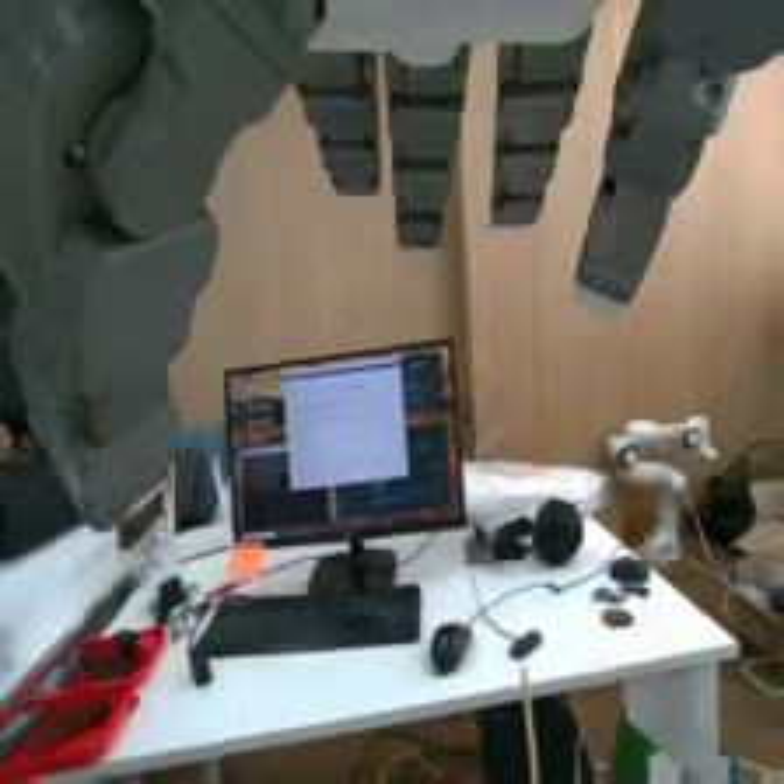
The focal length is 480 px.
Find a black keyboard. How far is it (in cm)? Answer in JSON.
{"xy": [316, 621], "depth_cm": 94.1}
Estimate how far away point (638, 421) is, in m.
2.603
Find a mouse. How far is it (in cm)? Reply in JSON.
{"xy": [449, 649], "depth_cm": 79.6}
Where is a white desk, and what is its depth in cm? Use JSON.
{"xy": [334, 701], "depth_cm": 76.2}
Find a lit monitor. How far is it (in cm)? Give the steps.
Pixel: (348, 446)
Edges: (231, 478), (461, 461)
Span in the image = √((461 - 231)² + (478 - 461)²) = 231 px
Physical span ≈ 53.0 cm
Distance = focal length × physical span / span in the image = 480 × 53.0 / 231 = 110.1 cm
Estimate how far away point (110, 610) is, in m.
1.225
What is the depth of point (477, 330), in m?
2.509
